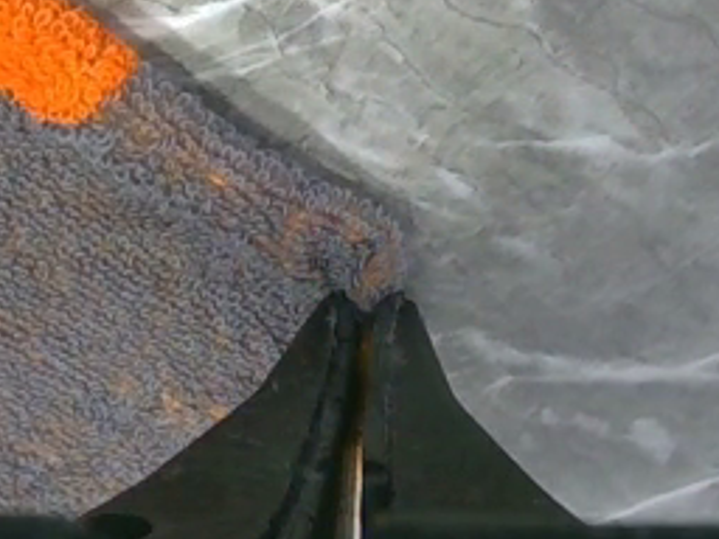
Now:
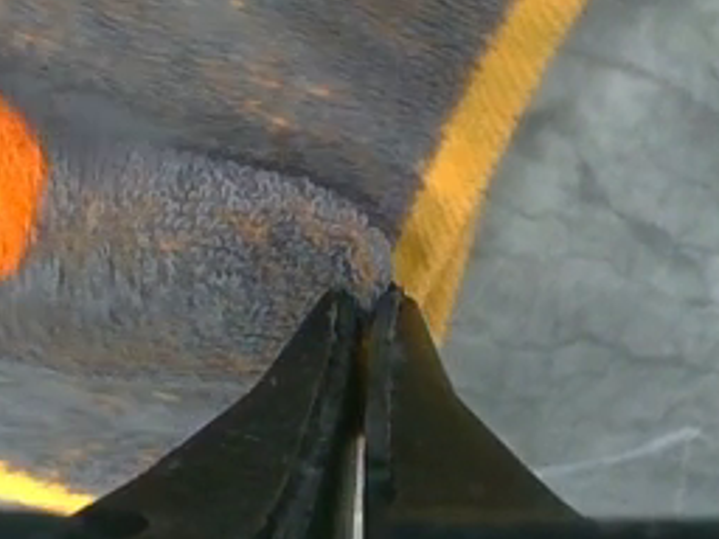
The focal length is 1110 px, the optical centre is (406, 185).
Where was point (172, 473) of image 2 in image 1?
on the gripper
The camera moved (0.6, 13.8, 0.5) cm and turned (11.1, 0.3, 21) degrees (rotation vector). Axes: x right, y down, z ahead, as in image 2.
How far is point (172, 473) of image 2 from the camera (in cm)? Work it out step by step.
In image 1: it moves with the camera, so can't triangulate
Estimated depth ≈ 8.7 cm
